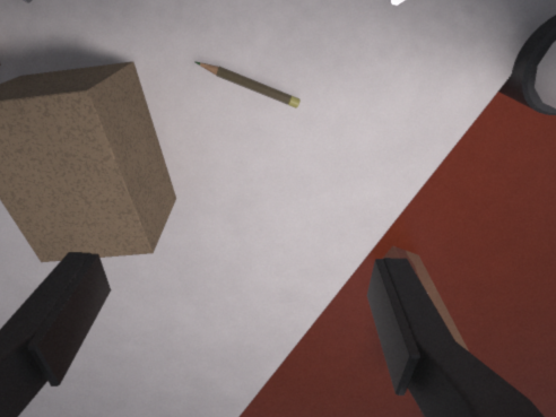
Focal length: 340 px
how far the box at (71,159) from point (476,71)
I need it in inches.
14.3
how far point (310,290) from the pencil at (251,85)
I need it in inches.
11.7
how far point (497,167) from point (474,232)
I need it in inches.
10.5
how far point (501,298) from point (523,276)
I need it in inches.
5.5
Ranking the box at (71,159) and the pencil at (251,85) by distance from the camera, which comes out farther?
pencil
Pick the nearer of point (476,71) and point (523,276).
point (476,71)
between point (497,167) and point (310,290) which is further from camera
point (497,167)
